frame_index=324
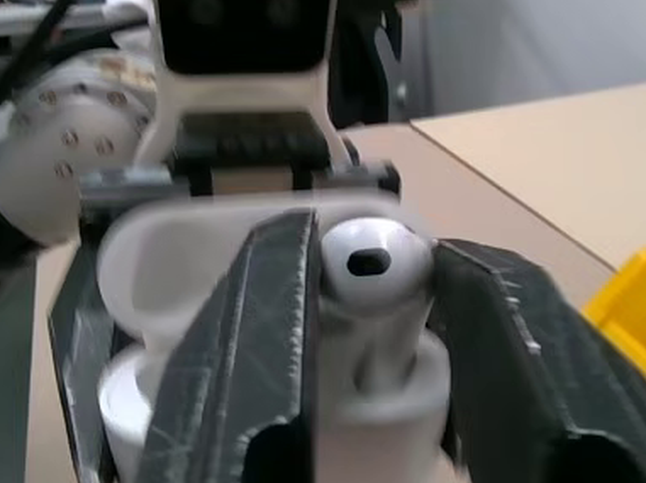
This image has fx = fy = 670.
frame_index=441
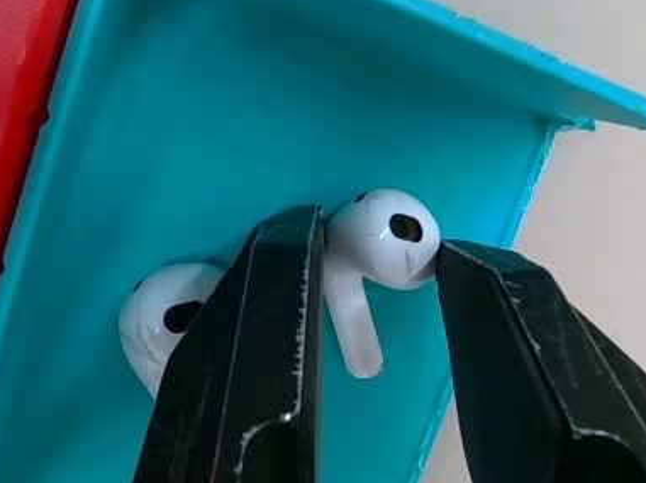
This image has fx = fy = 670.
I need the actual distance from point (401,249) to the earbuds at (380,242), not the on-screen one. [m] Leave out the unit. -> 0.003
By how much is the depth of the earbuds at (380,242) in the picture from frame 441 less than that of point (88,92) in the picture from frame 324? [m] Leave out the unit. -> 0.126
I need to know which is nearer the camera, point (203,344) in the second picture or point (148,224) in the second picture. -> point (203,344) in the second picture
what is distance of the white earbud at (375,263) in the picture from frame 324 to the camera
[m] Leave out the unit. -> 0.103
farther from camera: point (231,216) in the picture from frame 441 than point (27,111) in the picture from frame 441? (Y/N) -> Y.
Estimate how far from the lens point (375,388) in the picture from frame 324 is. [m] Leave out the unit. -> 0.110
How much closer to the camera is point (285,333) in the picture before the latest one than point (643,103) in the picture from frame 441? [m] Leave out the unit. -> 0.022
